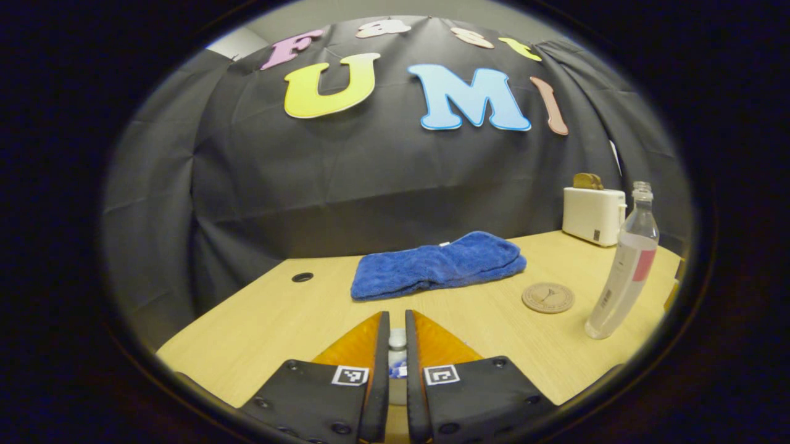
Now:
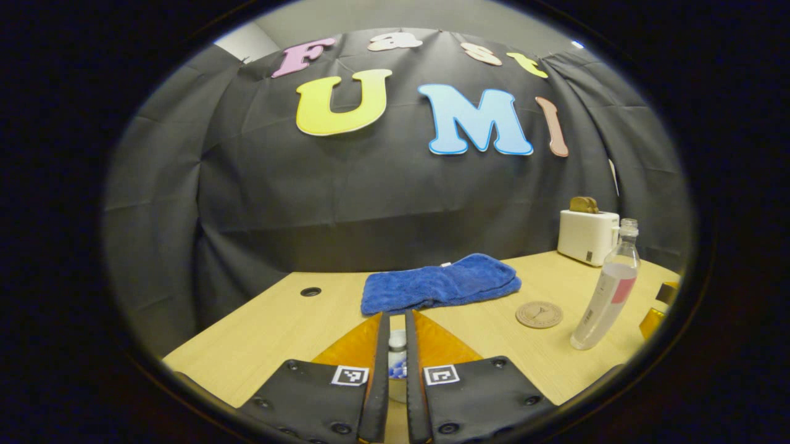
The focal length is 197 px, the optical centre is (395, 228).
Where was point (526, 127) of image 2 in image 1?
[522, 104]
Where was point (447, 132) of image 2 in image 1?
[440, 108]
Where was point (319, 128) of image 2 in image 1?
[307, 111]
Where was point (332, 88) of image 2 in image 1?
[320, 73]
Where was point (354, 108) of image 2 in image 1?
[342, 90]
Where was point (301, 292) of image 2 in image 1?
[293, 278]
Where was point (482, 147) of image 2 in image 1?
[477, 122]
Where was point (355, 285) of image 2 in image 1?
[348, 269]
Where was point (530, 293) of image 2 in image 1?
[536, 274]
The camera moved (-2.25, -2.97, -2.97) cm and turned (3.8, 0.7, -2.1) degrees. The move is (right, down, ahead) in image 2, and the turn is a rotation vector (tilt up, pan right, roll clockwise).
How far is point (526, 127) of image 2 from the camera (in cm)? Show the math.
In image 1: (522, 104)
Lens distortion: too large to triangulate
Estimated depth ≈ 52.1 cm
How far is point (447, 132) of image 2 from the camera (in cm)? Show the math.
In image 1: (440, 108)
Lens distortion: too large to triangulate
Estimated depth ≈ 55.2 cm
